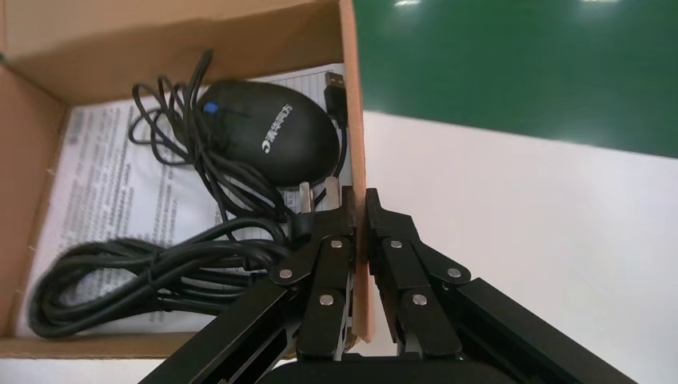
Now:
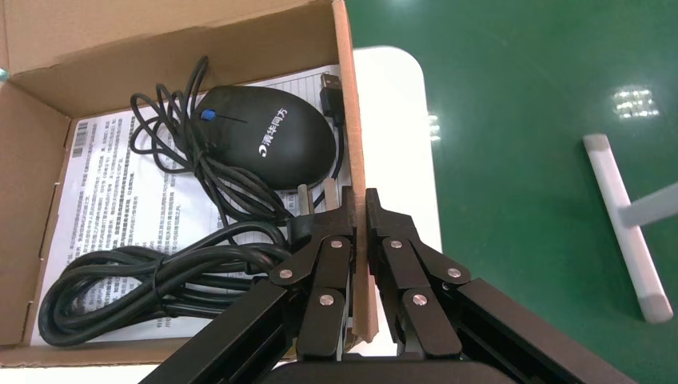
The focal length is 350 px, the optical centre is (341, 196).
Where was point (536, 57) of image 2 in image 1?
out of view
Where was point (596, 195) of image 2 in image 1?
out of view
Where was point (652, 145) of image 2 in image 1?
out of view
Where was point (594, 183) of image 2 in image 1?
out of view
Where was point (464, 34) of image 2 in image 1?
out of view
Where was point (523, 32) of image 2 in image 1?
out of view
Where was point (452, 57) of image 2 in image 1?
out of view
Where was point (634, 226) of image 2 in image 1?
out of view
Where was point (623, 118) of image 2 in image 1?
out of view
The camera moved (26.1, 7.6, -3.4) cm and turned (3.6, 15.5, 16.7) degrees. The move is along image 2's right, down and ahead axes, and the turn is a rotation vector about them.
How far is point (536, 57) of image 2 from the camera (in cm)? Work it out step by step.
Match in image 1: out of view, so can't triangulate
Depth by eye ≈ 115.3 cm
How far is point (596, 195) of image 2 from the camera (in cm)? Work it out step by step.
Match in image 1: out of view, so can't triangulate
Depth by eye ≈ 101.3 cm
